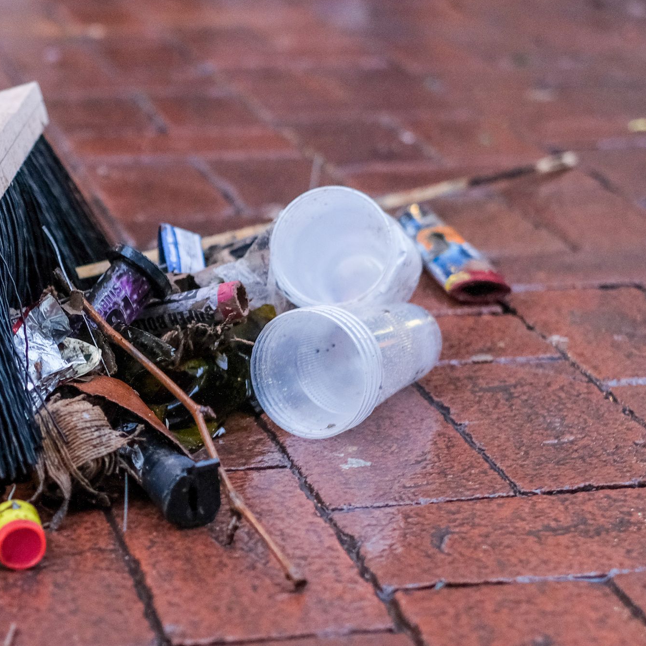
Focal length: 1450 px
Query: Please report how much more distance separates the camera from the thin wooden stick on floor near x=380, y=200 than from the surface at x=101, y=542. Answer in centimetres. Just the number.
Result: 34.2
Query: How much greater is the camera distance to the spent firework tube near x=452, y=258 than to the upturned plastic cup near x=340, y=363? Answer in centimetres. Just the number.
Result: 14.9
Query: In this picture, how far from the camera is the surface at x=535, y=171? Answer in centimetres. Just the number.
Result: 117.8
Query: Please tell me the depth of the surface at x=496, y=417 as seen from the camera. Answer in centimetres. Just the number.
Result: 84.2
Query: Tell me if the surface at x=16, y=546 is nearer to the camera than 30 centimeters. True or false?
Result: False.
